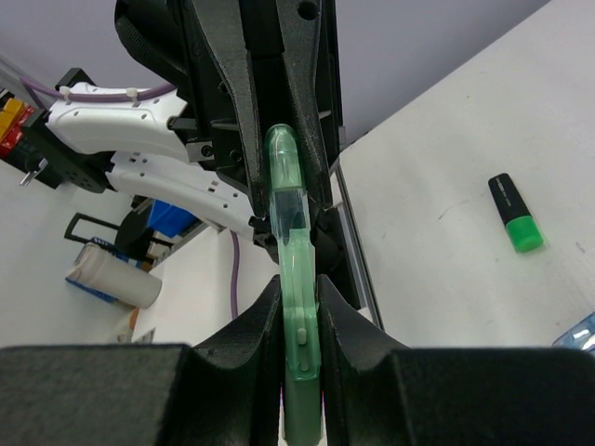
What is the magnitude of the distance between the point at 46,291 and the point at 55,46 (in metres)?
2.155

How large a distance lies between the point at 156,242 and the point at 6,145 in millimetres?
1364

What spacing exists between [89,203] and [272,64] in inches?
120.65

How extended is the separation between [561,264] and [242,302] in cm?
47.1

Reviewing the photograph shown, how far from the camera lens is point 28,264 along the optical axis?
2211 millimetres

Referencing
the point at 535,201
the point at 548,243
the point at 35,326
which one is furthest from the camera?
the point at 35,326

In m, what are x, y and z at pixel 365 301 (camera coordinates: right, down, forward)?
(0.078, 0.093, 0.469)

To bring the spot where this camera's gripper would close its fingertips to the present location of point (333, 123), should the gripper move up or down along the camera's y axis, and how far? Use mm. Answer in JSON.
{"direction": "up", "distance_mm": 66}

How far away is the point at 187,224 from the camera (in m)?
1.104

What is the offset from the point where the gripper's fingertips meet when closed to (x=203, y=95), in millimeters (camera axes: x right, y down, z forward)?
(-44, -78, 15)

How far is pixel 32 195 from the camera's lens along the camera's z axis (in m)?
2.441

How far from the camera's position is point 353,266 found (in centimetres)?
51.2

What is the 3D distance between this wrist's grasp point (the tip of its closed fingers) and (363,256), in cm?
38.0

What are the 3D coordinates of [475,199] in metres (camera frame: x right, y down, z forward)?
(0.209, -0.036, 0.447)

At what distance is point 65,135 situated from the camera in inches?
14.91

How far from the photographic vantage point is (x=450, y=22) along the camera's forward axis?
0.598 m

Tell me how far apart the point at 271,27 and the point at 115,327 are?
272.8 cm

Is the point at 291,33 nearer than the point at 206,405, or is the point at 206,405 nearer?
the point at 206,405

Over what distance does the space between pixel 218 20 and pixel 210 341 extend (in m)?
0.111

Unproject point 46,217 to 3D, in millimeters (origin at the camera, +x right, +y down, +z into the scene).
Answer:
(-1741, -73, 2441)

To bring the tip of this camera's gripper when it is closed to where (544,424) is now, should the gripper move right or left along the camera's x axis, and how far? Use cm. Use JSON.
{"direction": "right", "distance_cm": 2.1}

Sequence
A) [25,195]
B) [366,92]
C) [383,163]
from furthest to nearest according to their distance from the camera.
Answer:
[25,195] > [366,92] > [383,163]

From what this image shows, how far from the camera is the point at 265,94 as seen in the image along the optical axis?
0.143 m

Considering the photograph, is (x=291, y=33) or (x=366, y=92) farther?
(x=366, y=92)

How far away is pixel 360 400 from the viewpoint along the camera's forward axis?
0.052 meters

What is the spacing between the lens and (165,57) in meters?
0.201

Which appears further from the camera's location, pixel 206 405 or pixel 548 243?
pixel 548 243
